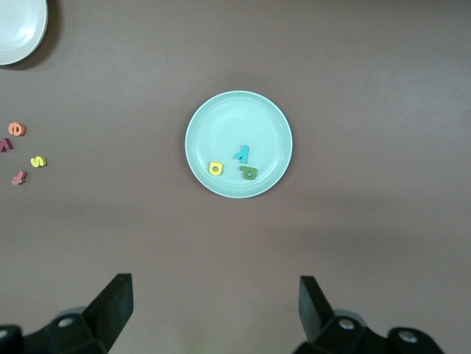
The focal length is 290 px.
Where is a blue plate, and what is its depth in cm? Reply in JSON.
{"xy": [238, 130], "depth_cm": 54.2}
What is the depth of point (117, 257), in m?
0.603
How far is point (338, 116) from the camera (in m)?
0.538
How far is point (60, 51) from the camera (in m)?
0.529
